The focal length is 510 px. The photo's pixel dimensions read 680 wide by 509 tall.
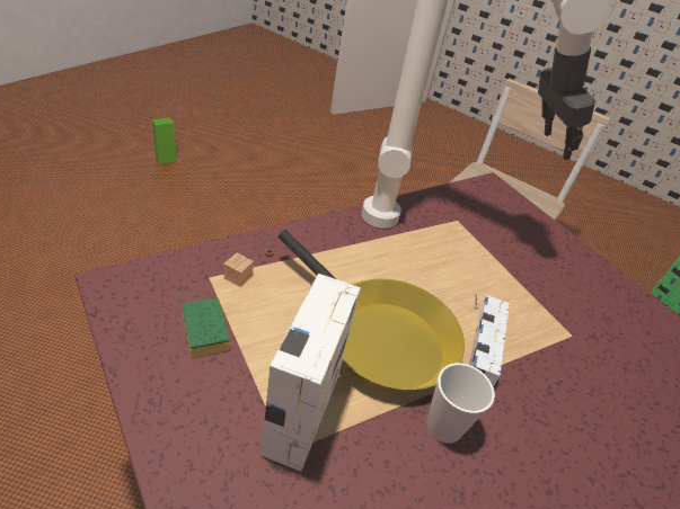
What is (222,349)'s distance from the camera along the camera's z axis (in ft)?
2.72

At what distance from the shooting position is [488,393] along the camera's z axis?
0.73 m

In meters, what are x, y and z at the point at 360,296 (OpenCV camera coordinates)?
(0.037, 0.078, 0.940)

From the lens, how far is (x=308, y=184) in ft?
9.12

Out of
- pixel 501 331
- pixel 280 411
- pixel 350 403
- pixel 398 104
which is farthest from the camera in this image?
pixel 398 104

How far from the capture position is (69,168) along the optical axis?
2.56 meters

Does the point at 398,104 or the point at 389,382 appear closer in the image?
the point at 389,382

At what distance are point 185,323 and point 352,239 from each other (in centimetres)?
41.5

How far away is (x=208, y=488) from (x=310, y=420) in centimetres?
18.5

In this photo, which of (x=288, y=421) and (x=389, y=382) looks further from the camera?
(x=389, y=382)

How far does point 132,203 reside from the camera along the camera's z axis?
7.994ft

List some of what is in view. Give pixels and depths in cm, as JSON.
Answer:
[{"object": "box", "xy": [489, 338], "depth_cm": 89.1}, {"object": "pan", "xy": [395, 331], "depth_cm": 91.4}, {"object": "cup", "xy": [462, 394], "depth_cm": 78.1}, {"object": "block", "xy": [238, 269], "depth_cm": 92.1}]

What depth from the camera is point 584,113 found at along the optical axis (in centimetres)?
85.8

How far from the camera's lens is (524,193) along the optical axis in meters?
2.16

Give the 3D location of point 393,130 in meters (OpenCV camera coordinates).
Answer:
(0.105, -0.248, 1.007)

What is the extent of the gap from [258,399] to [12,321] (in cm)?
150.8

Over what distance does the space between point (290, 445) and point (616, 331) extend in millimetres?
710

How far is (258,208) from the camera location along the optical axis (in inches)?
100.48
